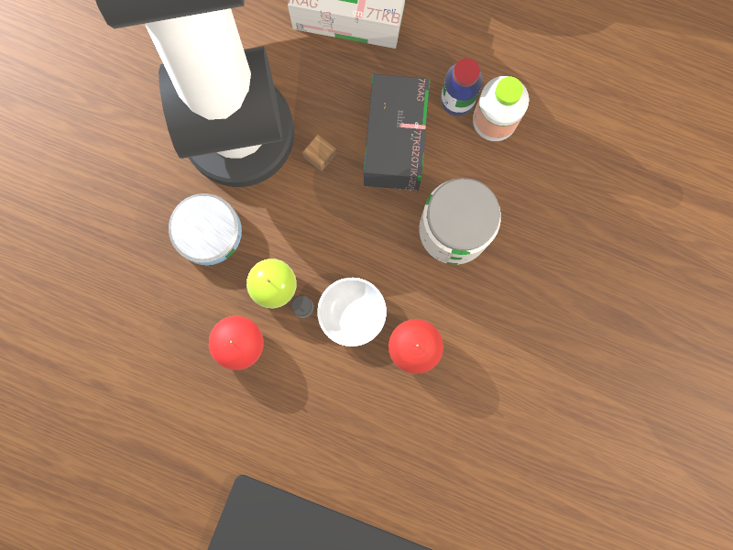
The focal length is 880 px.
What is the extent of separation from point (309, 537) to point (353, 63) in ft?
1.93

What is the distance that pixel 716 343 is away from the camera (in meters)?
1.08

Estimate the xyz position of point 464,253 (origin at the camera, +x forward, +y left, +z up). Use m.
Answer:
(0.994, -0.110, 0.024)

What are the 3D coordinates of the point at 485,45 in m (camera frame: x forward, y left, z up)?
(1.122, -0.151, 0.293)

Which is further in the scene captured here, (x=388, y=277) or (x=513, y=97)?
(x=388, y=277)

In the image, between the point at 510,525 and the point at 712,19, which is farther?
the point at 712,19

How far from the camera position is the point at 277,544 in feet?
3.42

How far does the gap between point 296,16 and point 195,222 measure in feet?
0.92

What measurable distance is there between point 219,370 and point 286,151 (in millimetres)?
281

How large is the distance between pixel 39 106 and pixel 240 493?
1.794 ft

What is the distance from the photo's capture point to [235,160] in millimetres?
1071

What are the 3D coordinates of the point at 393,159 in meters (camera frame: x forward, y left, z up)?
(1.028, -0.032, 0.134)

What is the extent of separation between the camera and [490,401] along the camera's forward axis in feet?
3.52

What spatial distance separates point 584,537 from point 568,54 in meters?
0.60

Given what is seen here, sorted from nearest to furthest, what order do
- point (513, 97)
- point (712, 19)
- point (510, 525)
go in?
point (513, 97), point (510, 525), point (712, 19)

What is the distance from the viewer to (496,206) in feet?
3.22

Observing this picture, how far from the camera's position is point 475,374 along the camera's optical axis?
1.08 meters

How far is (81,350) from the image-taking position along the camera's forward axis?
3.550ft

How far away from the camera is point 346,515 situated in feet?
3.46

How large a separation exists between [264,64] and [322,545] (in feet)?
1.83

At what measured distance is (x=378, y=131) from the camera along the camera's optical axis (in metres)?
1.03

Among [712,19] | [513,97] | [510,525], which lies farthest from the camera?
[712,19]
